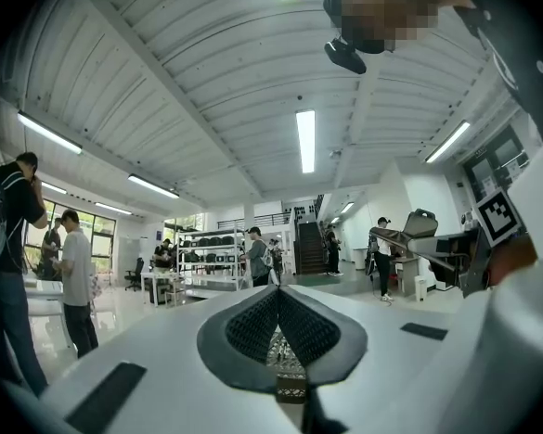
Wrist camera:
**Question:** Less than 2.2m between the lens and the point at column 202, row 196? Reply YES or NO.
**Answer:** NO

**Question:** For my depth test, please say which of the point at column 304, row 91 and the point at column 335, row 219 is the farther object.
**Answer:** the point at column 335, row 219

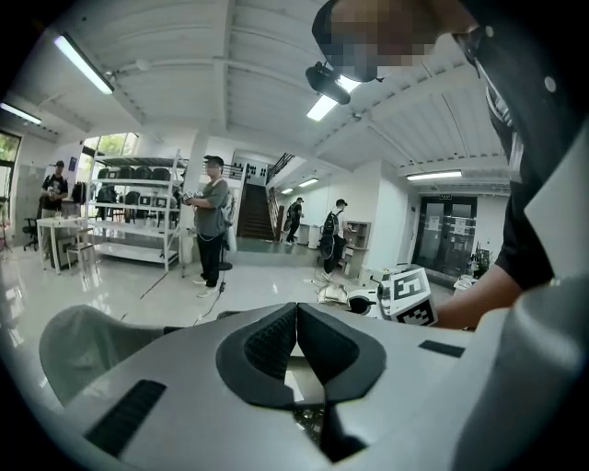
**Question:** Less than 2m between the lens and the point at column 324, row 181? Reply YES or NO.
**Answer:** NO

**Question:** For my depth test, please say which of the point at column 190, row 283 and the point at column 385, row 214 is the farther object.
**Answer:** the point at column 385, row 214

